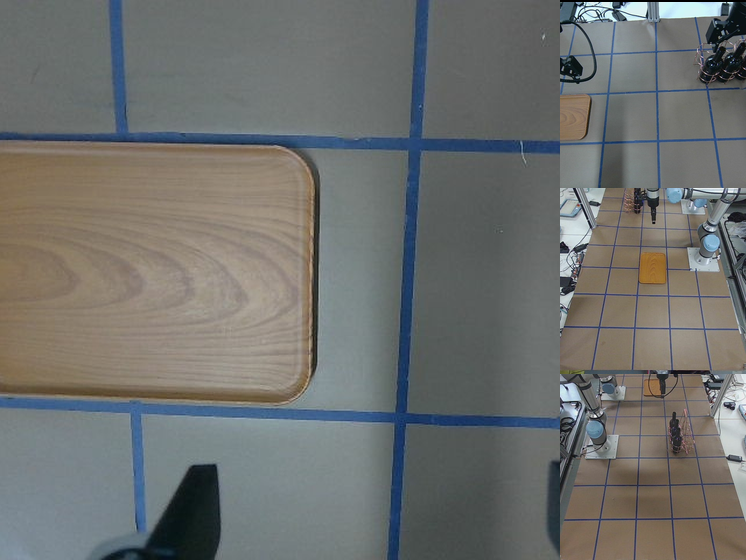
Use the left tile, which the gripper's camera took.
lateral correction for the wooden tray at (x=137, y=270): 7 inches to the left
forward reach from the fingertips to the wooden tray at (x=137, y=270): 12 inches
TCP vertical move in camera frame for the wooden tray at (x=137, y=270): up
